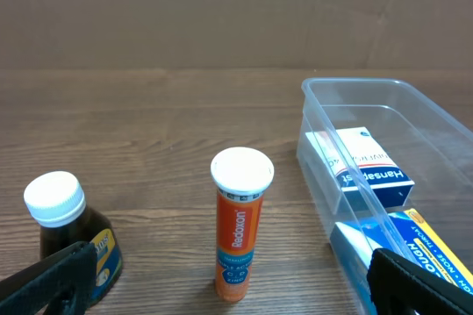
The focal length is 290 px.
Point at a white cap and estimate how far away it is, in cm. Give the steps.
Position in the image: (53, 195)
Edge pixels: (43, 174), (67, 223)
Size in the image = √((67 − 43)² + (223 − 174)²) = 55 px
Actual size ≈ 3.4 cm
Depth = focal length × actual size ÷ size in the image = 290 × 3.4 ÷ 55 = 17.9 cm
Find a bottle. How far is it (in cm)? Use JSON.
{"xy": [71, 222], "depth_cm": 17.5}
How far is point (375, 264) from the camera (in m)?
0.092
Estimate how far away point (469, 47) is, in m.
0.624
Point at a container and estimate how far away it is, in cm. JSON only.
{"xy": [460, 171], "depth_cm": 27.1}
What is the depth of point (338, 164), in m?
0.243
